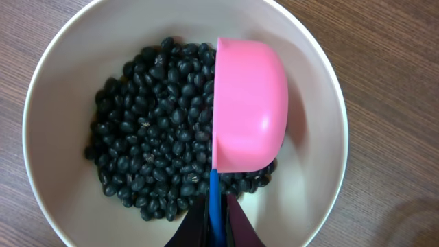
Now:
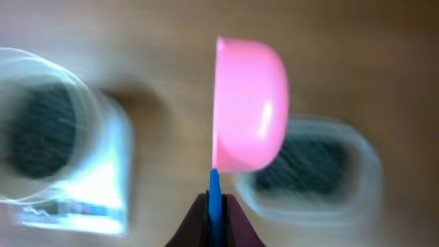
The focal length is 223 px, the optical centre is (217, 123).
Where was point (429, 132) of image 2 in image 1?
out of view
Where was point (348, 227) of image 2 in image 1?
out of view
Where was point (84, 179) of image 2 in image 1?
hidden
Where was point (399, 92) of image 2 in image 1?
out of view
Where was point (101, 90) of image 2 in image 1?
hidden
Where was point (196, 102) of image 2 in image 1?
[392, 164]
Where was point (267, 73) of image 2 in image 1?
moved
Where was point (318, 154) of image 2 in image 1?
out of view
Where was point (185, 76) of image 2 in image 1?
[394, 119]
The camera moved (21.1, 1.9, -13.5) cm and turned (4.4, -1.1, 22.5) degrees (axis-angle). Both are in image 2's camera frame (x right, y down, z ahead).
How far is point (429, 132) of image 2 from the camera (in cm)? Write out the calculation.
Match in image 1: out of view, so can't triangulate
Depth ≈ 33.2 cm
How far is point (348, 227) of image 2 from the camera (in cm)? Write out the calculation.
Match in image 1: out of view, so can't triangulate
Depth ≈ 33.7 cm
